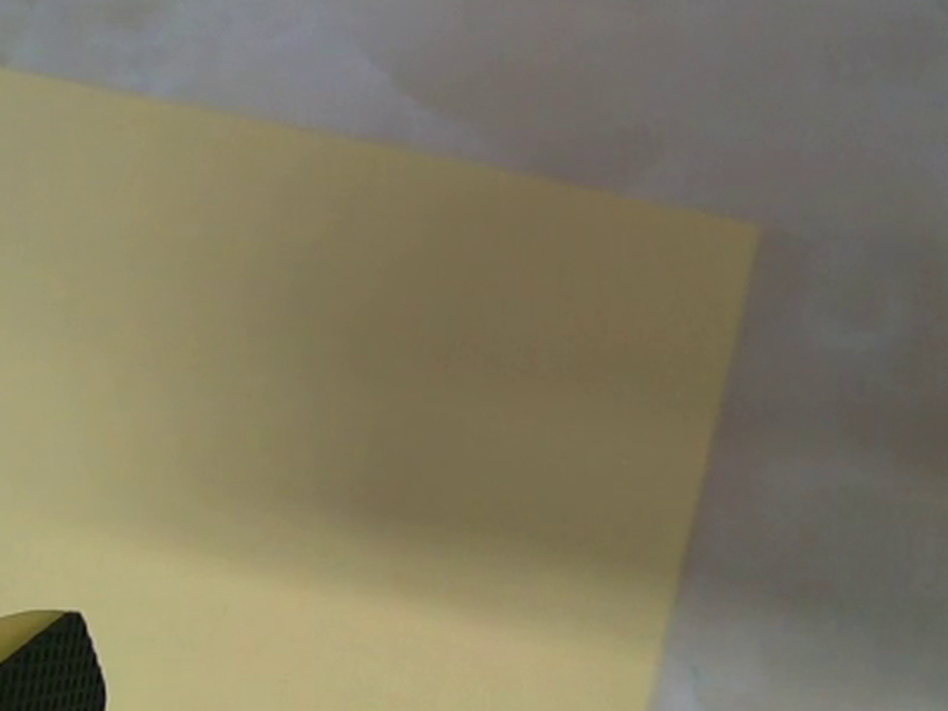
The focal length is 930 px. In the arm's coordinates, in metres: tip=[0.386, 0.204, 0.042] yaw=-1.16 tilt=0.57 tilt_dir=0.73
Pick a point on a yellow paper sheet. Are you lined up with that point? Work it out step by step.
Yellow paper sheet: at (341, 416)
Going straight down, the gripper lands at: (588, 589)
Error right in the picture ≈ -0.035 m
Error up in the picture ≈ 0.023 m
Picture right, in the arm's axes = (cos(yaw), sin(yaw)) = (cos(-1.16), sin(-1.16)) = (0.399, -0.917)
Picture up, in the arm's axes = (-sin(yaw), cos(yaw)) = (0.917, 0.399)
Move = error right * picture right + error up * picture up = -0.035 * (0.399, -0.917) + 0.023 * (0.917, 0.399) = (0.007, 0.041) m
Goal = tip + move = (0.386, 0.204) + (0.007, 0.041) = (0.393, 0.245) m
Length of the move = sqrt(0.007^2 + 0.041^2) = 0.042 m
Lined up (within 0.02 m)? 0.042 >= 0.02, so no
